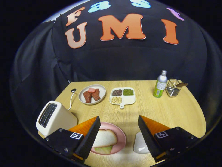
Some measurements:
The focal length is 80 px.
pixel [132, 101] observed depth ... 405 mm
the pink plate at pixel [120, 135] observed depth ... 227 mm
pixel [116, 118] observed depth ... 326 mm
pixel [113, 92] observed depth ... 494 mm
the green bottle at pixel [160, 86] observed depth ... 343 mm
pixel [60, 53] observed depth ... 736 mm
